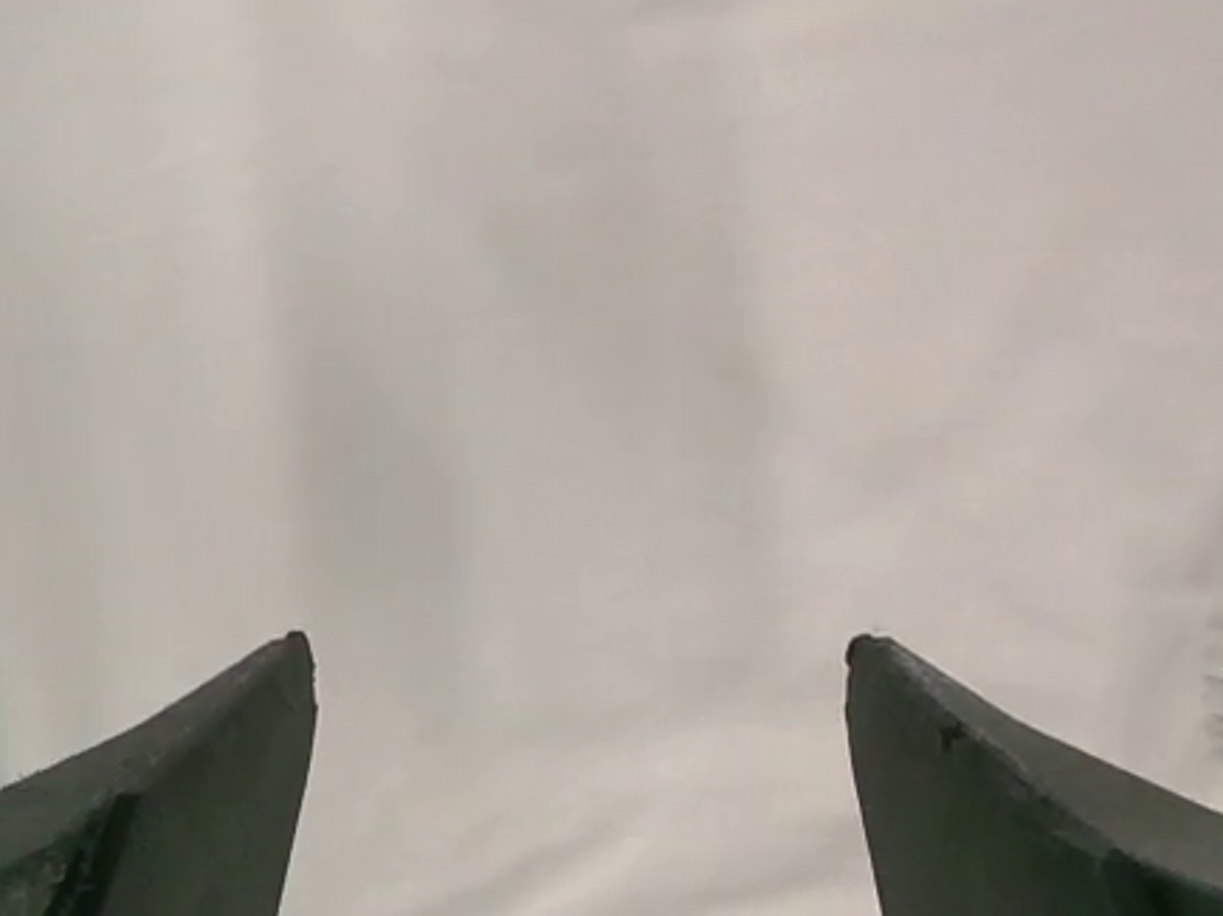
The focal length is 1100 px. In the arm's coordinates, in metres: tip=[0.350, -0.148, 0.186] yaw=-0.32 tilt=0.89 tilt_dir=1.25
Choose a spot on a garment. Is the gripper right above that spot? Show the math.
Garment: at (590, 283)
Where the gripper would land: (584, 596)
Offset right in the image ≈ 0.003 m
Offset up in the image ≈ 0.090 m
Image right, in the arm's axes = (cos(yaw), sin(yaw)) = (cos(-0.32), sin(-0.32)) = (0.949, -0.315)
Image up, in the arm's axes = (-sin(yaw), cos(yaw)) = (0.315, 0.949)
Move = offset right * image right + offset up * image up = 0.003 * (0.949, -0.315) + 0.090 * (0.315, 0.949) = (0.031, 0.084) m
Goal = tip + move = (0.350, -0.148) + (0.031, 0.084) = (0.381, -0.064) m
Distance to move = sqrt(0.031^2 + 0.084^2) = 0.090 m
Lined up (within 0.02 m)? 0.090 >= 0.02, so no
